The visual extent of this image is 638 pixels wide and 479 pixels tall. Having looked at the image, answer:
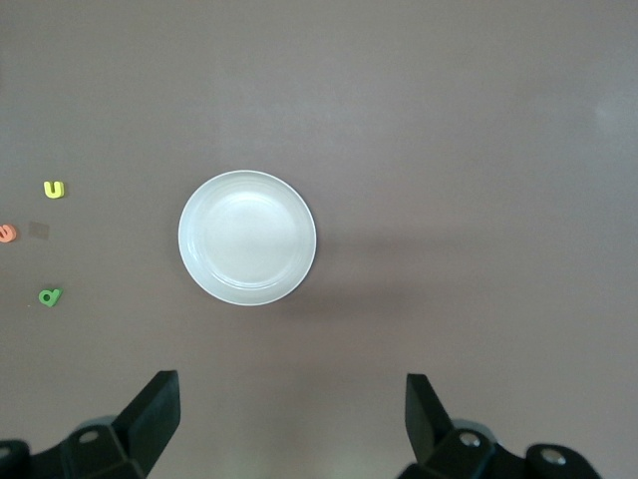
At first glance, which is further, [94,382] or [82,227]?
[94,382]

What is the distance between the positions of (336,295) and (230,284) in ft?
0.53

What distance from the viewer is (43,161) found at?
0.56m

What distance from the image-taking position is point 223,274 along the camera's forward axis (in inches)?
22.99

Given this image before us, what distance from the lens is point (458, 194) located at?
0.57m

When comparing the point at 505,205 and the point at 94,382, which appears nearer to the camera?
the point at 505,205

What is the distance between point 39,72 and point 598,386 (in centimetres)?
97.2

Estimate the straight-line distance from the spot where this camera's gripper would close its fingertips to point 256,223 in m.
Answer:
0.43

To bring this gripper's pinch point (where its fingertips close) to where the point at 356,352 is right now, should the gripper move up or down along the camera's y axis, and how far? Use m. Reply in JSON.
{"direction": "down", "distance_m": 0.117}

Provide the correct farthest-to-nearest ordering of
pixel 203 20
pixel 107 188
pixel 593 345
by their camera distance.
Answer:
pixel 593 345
pixel 107 188
pixel 203 20

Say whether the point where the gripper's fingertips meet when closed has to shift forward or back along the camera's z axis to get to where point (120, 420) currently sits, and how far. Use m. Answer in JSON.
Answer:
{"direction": "back", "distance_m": 0.049}

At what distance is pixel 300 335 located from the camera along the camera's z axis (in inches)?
23.87

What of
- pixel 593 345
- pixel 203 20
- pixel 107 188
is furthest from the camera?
pixel 593 345

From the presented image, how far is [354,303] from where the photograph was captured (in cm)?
59.8

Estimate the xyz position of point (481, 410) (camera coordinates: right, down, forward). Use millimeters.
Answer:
(262, 277, 625)

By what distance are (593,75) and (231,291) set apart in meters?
0.61

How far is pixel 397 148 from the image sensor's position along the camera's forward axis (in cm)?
55.8

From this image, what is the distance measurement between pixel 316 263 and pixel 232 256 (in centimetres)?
12.6

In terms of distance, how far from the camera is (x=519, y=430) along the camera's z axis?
0.63 metres

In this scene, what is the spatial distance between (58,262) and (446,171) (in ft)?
1.97

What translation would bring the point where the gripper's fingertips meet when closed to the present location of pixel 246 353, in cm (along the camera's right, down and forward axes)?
(-10.8, 11.9, 44.7)

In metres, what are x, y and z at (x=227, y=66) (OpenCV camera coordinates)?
(-0.131, -0.245, 0.538)

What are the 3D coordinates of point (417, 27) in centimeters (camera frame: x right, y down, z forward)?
(13.2, -29.6, 53.0)

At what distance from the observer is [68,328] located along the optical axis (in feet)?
1.98

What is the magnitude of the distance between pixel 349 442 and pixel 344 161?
456 mm

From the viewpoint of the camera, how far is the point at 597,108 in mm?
550
